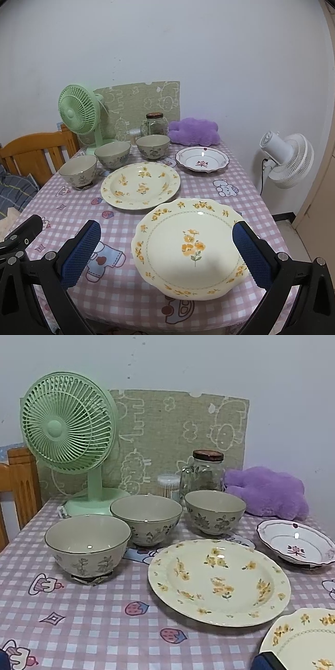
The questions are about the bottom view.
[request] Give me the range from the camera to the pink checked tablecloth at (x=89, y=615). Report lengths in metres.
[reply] About 0.338 m.
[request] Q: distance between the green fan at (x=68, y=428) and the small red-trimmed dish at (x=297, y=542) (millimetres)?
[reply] About 503 mm.
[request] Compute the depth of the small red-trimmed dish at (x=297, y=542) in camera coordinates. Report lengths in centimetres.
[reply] About 56.0 cm.
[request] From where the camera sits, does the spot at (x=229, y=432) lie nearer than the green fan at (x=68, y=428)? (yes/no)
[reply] No.
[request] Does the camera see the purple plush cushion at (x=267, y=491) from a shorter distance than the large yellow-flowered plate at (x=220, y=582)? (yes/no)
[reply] No.
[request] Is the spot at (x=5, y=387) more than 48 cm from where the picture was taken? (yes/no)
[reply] Yes.
